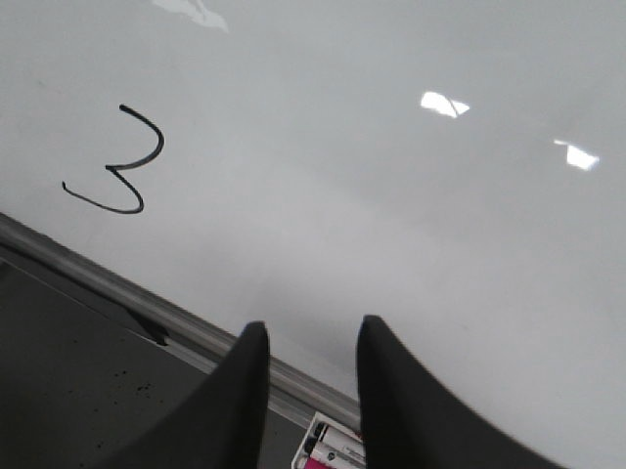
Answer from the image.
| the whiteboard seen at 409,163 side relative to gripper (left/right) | right |
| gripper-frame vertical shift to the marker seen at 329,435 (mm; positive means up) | -269 |
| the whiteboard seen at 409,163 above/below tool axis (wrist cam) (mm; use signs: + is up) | 12 |
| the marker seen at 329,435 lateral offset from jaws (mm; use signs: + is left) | -14 |
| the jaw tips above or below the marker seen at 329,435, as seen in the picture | above |
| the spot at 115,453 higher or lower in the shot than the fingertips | lower |
